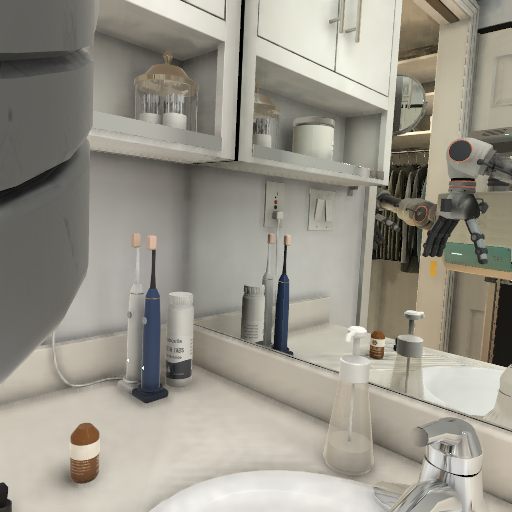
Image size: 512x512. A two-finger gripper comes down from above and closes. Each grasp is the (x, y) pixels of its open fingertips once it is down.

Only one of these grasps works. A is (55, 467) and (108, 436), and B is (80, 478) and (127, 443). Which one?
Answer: A

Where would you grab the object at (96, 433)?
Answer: [[53, 458], [115, 448]]

